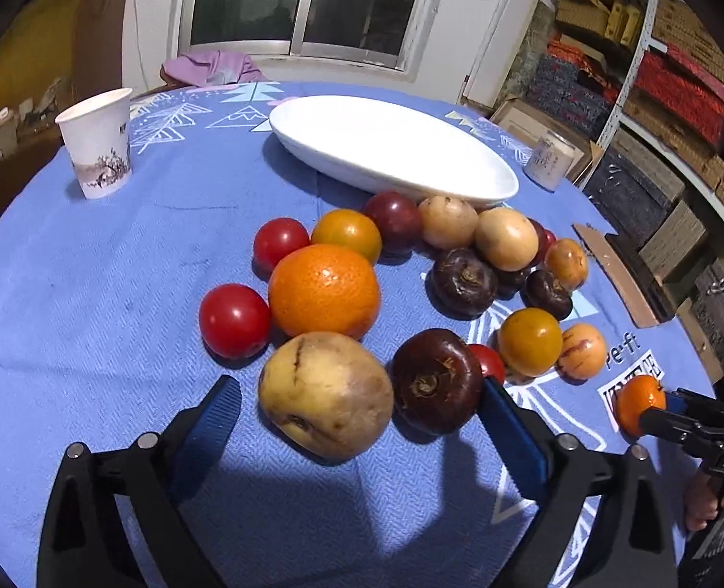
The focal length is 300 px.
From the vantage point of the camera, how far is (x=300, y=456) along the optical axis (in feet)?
0.327

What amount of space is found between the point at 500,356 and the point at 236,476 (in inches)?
5.58

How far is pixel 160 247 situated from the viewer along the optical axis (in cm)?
14.8

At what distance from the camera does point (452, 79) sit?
1.186 meters

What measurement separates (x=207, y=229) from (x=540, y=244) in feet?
0.763

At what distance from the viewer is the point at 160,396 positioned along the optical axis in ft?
0.320

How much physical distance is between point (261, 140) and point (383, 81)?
4.110ft

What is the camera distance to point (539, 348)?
128 mm

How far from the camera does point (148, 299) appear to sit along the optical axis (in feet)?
0.408

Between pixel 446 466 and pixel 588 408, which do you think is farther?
pixel 588 408

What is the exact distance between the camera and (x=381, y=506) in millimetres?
92

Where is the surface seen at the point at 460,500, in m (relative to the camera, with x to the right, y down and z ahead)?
(0.042, 0.087, 0.097)

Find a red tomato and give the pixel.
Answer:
(234, 322)

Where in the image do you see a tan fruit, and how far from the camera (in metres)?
(325, 394), 0.081 metres

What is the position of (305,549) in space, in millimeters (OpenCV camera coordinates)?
(-20, 91, 75)

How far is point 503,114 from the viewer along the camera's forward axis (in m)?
1.242

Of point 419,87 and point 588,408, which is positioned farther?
point 419,87

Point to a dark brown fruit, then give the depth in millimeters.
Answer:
[436,382], 99 millimeters

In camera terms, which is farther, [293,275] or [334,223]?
[334,223]

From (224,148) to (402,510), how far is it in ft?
1.019
